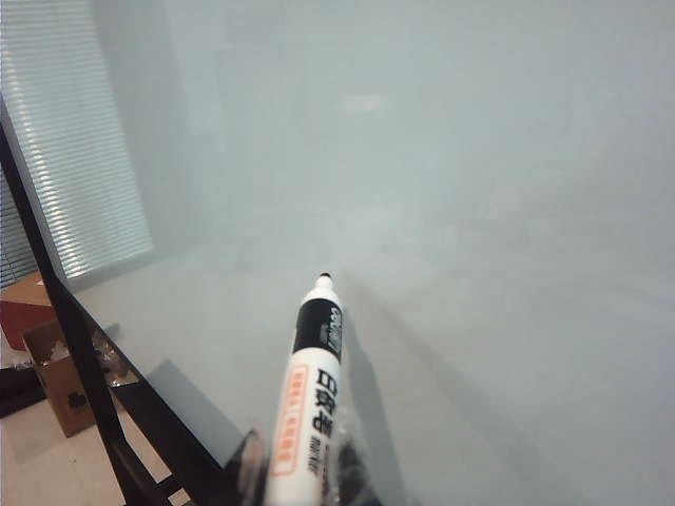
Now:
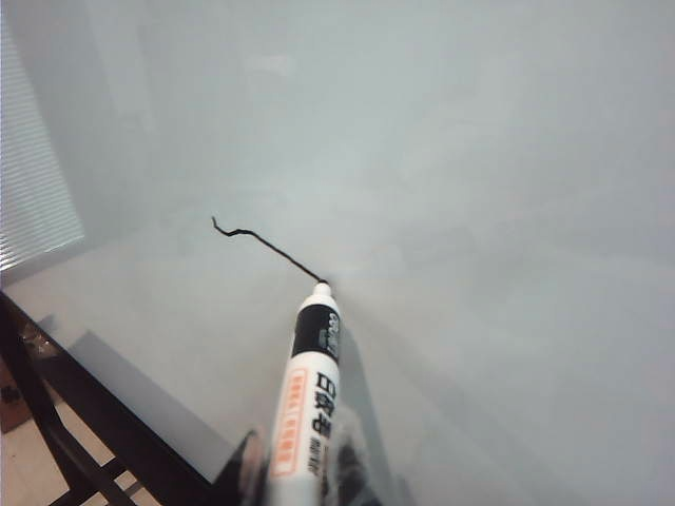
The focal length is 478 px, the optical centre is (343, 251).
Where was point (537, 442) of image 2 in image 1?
out of view
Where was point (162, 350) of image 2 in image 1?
[251, 399]
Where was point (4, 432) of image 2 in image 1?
[67, 436]
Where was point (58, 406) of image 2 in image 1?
[122, 418]
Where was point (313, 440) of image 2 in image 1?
on the gripper
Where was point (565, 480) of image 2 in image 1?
out of view
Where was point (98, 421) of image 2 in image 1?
[171, 453]
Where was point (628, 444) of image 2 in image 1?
out of view
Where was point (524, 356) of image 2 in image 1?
out of view
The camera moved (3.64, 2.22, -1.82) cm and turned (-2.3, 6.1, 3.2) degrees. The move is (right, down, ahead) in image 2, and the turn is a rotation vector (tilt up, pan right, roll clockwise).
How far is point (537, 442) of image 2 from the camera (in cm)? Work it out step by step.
Same point in image 1: out of view, so can't triangulate
Depth by eye ≈ 15.0 cm
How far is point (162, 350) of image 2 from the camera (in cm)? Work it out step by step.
Same point in image 1: (251, 399)
Lens distortion: small
Without the rotation = (251, 399) rotated by (2.3, -6.1, -3.2) degrees = (206, 388)
Disparity in x = 206 − 162 = 44 px
Pixels from centre = 206 − 343 = -137 px
Depth = (focal length × move right − pixels from centre × move ahead) / disparity = (478 × 3.64 − (-137) × (-1.82)) / 44 = (1739.92 − 249.34) / 44 = 1490.58 / 44 = 33.9 cm
